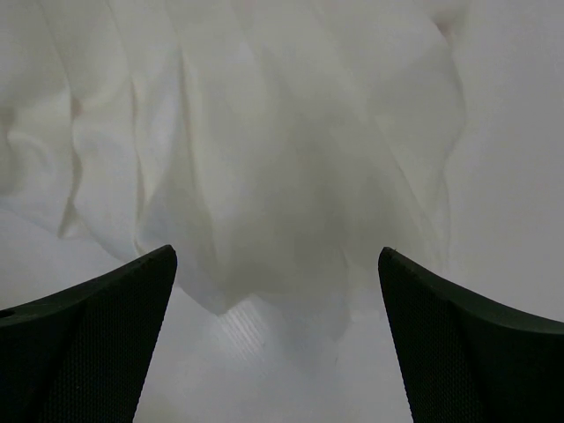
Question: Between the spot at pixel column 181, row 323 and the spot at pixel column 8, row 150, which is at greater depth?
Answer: the spot at pixel column 181, row 323

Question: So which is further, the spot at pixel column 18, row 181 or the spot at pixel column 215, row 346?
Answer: the spot at pixel column 215, row 346

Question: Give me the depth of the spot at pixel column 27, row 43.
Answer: 18.0 centimeters

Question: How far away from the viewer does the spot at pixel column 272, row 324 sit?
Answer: 30.8 centimeters

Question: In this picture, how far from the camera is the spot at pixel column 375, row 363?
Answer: 33.6 centimeters

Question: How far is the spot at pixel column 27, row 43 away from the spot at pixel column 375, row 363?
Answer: 36.1 centimeters

